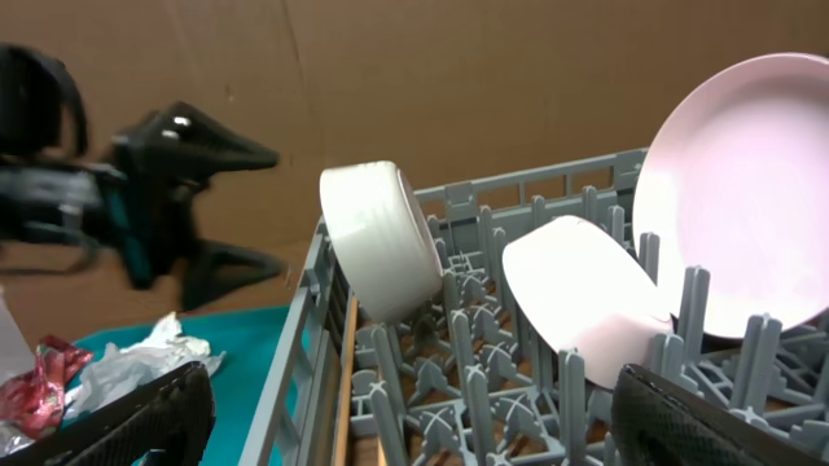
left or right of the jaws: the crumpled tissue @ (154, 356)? Left
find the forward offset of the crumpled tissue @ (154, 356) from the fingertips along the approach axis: Roughly 24.5 cm
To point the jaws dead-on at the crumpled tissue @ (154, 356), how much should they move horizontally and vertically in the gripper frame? 25.1 cm left, 20.9 cm down
